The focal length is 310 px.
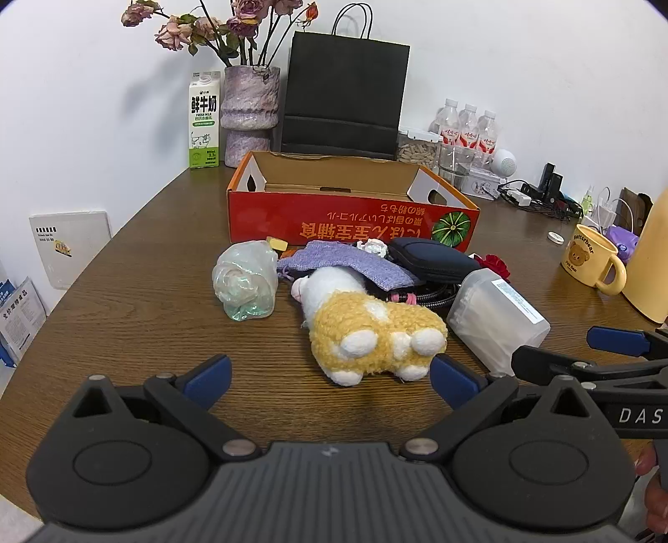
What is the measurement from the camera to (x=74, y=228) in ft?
2.639

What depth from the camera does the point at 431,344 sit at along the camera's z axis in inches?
8.13

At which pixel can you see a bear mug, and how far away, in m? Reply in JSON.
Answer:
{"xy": [590, 261], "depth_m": 0.389}

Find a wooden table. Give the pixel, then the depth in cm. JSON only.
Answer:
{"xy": [125, 293], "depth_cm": 28.1}

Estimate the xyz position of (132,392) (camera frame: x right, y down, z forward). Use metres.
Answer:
(-0.065, 0.036, 0.082)

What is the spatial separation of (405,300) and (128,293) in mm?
285

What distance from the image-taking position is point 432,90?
2.236 feet

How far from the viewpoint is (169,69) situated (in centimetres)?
59.6

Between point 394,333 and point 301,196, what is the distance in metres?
0.208

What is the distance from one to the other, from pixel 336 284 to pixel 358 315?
4.6 cm

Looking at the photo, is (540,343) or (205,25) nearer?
(540,343)

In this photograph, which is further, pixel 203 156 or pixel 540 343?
pixel 203 156

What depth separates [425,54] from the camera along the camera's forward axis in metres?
0.623

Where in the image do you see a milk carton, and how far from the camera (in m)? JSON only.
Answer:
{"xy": [203, 121], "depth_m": 0.609}

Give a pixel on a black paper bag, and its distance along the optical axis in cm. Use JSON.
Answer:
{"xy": [345, 92], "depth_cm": 59.0}

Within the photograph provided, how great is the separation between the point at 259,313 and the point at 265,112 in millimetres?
525

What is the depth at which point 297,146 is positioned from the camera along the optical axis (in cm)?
65.1

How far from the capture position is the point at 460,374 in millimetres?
111

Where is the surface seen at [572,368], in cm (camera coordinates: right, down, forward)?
(11.1, 4.1, 10.8)

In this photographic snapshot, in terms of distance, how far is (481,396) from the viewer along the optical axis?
0.265 ft

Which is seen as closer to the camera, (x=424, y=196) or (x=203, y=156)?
(x=424, y=196)
